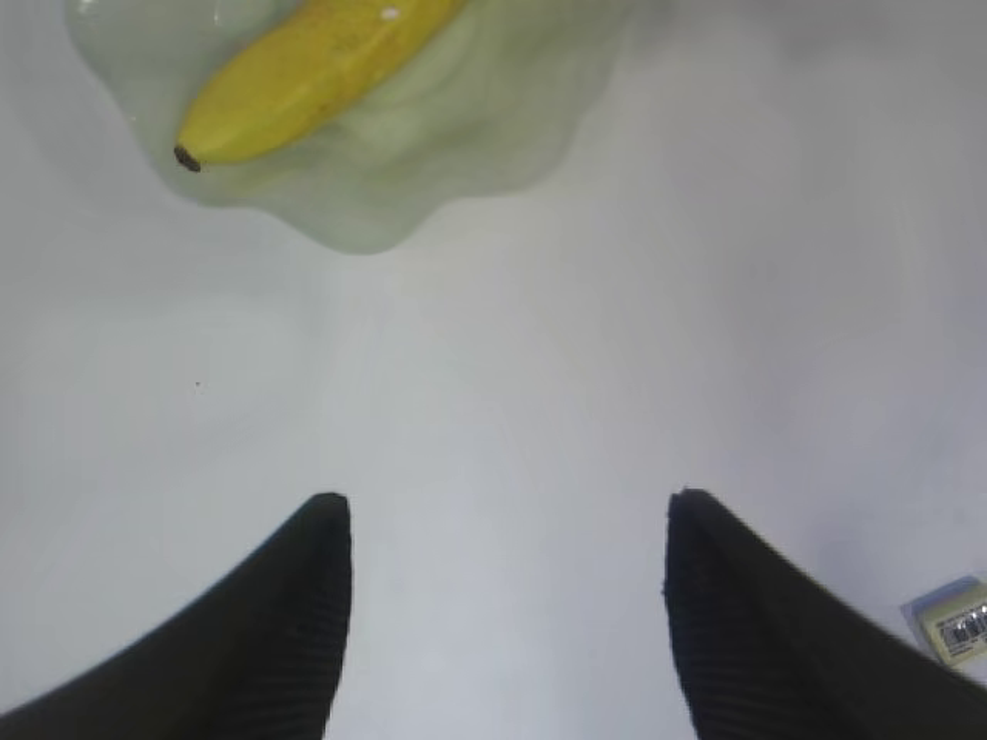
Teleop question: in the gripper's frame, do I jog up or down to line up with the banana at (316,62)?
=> up
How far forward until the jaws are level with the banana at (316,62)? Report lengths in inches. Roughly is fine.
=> approx. 8 in
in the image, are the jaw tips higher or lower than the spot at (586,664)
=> higher
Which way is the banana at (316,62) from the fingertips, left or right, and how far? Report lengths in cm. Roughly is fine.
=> 7 cm to the left
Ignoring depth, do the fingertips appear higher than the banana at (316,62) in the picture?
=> no
